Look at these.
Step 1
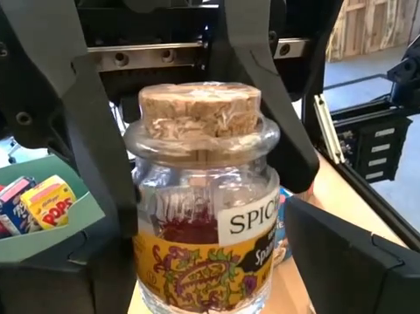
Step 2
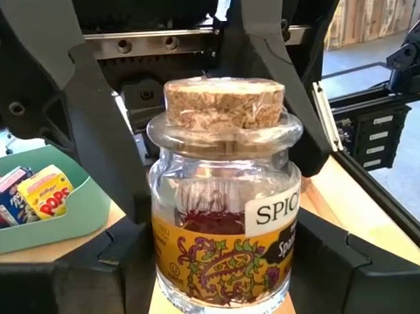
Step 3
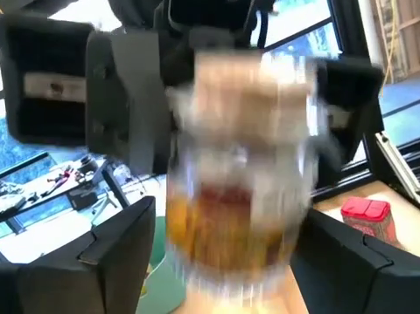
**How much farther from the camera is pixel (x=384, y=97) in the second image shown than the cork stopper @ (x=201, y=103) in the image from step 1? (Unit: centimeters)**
63.5 centimeters

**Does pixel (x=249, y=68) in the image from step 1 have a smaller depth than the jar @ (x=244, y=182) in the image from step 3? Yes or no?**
no

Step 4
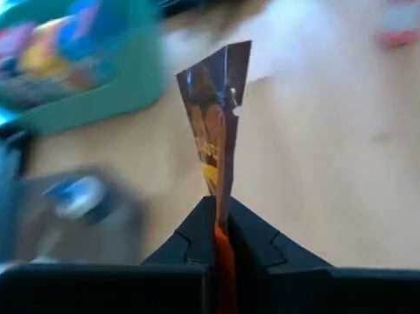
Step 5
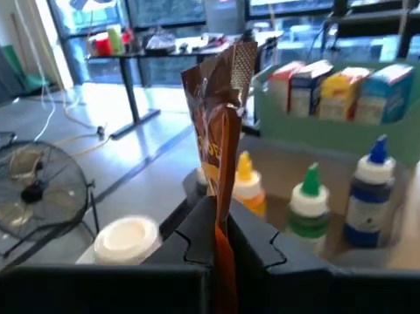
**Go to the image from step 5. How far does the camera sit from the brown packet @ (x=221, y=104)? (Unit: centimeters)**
8.2 centimeters

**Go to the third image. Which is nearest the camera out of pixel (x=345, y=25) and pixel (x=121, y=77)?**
pixel (x=121, y=77)

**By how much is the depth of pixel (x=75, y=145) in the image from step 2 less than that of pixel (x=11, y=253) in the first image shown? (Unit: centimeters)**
40.1 centimeters

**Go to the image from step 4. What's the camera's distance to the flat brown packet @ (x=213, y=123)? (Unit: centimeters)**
8.6 centimeters

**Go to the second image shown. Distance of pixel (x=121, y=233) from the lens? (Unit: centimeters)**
7.2 centimeters

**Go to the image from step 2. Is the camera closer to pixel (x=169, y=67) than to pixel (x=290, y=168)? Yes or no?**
no

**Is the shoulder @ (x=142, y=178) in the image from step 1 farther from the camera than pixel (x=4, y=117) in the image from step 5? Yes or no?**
no

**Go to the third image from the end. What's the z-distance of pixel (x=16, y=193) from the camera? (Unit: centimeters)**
220.2 centimeters

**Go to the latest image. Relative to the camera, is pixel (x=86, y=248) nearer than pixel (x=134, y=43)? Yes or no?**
yes

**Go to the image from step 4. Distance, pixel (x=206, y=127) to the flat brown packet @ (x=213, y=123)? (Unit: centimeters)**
0.6 centimeters

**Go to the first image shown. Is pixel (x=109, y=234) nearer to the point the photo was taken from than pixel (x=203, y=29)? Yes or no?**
yes

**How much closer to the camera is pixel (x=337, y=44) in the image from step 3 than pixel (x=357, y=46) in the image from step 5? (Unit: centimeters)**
49.8 centimeters

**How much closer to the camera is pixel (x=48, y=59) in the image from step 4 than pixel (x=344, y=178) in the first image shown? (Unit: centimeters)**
25.2 centimeters

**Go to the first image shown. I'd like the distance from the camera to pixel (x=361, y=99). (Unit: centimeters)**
262.3 centimeters

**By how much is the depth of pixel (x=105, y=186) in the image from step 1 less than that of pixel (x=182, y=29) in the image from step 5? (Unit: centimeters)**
331.5 centimeters

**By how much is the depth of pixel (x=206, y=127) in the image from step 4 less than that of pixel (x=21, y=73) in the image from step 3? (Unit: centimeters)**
3.2 centimeters

